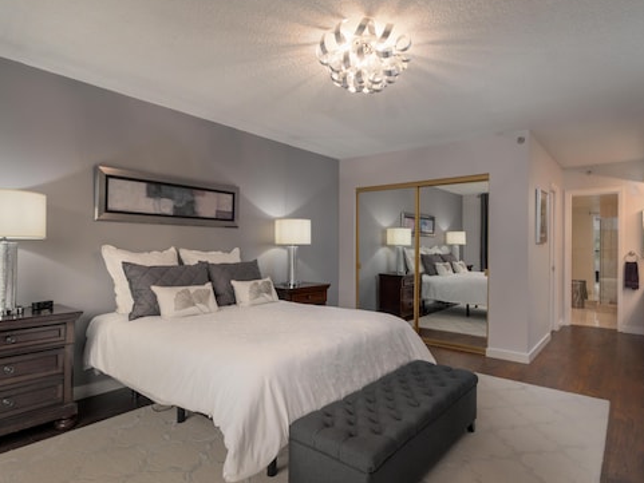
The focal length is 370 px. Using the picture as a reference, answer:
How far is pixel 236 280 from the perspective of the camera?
142 inches

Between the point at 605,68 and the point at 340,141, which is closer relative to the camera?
the point at 605,68

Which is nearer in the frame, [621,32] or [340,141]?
[621,32]

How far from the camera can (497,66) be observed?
8.61 ft

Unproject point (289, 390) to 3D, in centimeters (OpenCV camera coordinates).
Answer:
(-16, 78, 194)

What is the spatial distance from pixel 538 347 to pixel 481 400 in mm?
1894

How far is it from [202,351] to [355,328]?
3.31ft

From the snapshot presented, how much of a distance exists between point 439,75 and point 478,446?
8.61ft

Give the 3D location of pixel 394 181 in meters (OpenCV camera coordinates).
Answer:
(1.02, -0.84, 5.12)

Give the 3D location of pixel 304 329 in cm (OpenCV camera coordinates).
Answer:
(-11, 60, 252)

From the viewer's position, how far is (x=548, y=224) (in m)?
4.86

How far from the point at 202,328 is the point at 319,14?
2.09 meters

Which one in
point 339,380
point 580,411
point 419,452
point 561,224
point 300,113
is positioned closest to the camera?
point 419,452

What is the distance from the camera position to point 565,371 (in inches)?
142

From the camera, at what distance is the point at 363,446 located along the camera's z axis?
1.57 meters

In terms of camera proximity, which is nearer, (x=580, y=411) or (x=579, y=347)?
(x=580, y=411)

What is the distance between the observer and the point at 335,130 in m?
4.28

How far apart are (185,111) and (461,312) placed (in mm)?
3939

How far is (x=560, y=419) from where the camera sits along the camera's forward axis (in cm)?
259

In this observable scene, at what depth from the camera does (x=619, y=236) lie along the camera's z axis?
17.1 ft

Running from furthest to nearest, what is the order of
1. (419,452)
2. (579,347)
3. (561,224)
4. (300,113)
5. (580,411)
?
(561,224), (579,347), (300,113), (580,411), (419,452)

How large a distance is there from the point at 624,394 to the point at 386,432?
8.92ft

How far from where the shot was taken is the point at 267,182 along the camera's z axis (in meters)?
4.64
